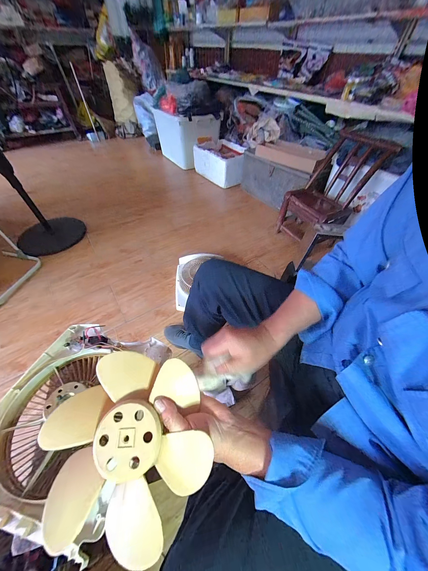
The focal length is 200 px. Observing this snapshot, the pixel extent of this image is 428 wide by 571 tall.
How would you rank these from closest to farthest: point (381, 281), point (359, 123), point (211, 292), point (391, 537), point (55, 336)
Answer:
1. point (391, 537)
2. point (381, 281)
3. point (211, 292)
4. point (55, 336)
5. point (359, 123)

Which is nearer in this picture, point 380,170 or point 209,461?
point 209,461

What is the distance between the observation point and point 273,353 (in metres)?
0.357

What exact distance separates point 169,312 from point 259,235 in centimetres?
92.7

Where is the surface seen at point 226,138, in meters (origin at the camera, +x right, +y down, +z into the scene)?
(0.136, -1.619, 2.226)

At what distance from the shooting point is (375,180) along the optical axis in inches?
49.16

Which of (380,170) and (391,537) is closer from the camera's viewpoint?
(391,537)

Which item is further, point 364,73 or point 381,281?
point 364,73

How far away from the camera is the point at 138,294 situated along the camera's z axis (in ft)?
3.876

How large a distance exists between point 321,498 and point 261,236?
4.883 ft

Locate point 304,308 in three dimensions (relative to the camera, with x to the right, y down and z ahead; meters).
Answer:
(0.171, 0.043, 0.382)

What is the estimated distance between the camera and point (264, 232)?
159.1cm

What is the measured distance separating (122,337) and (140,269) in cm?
47.3

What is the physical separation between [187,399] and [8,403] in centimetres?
43.2

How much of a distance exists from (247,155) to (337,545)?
217.2cm

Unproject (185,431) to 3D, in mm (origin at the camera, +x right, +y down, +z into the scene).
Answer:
(-38, 196, 270)

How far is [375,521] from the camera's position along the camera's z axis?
228 mm

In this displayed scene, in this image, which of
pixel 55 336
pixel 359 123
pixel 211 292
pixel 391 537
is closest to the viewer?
pixel 391 537

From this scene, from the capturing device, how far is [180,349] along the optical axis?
3.165ft

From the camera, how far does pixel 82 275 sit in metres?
1.258

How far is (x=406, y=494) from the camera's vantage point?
0.750 ft

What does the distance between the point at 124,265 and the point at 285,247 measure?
3.663ft

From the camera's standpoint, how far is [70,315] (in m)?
1.081
